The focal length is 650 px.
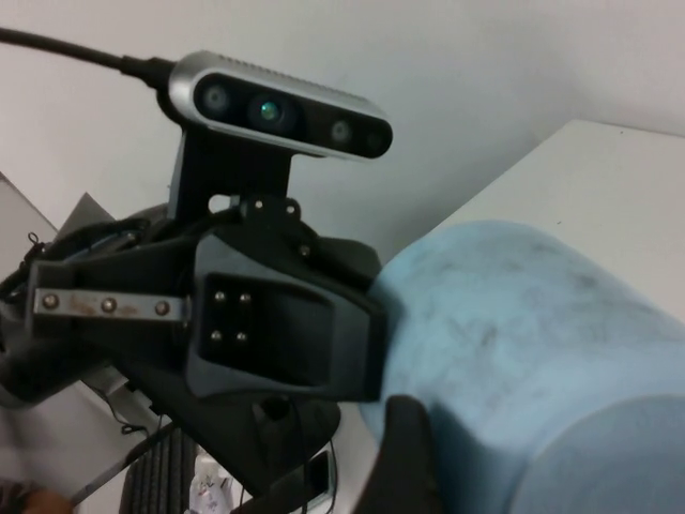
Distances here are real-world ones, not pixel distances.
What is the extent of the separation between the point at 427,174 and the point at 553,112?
231 mm

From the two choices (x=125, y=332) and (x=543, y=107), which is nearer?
(x=125, y=332)

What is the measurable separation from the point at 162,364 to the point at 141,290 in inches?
0.91

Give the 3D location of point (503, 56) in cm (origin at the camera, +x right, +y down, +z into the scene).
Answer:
(25.6, -33.8, 102.8)

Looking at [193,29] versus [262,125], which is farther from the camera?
[193,29]

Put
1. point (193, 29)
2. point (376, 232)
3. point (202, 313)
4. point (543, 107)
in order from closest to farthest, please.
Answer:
point (202, 313)
point (193, 29)
point (543, 107)
point (376, 232)

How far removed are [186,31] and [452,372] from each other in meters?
0.97

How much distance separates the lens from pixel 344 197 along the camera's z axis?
117.8cm

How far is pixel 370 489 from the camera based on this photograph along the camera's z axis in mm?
85

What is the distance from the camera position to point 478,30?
1004 millimetres

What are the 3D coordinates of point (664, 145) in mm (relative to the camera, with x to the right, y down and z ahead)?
(431, -168, 873)

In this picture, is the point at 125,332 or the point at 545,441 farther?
the point at 125,332

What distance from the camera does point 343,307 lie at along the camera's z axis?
0.486 ft

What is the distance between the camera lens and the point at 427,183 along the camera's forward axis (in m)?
1.18

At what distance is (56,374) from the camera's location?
0.32 metres

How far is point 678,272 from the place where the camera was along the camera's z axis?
26.69 inches

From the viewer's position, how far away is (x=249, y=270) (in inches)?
6.79

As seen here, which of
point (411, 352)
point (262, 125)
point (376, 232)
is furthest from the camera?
point (376, 232)

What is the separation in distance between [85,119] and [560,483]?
105.3 centimetres

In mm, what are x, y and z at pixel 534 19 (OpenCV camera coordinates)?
(285, -370, 963)

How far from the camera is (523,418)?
10.4 centimetres

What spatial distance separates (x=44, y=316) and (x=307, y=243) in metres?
0.08

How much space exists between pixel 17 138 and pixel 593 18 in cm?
87.8
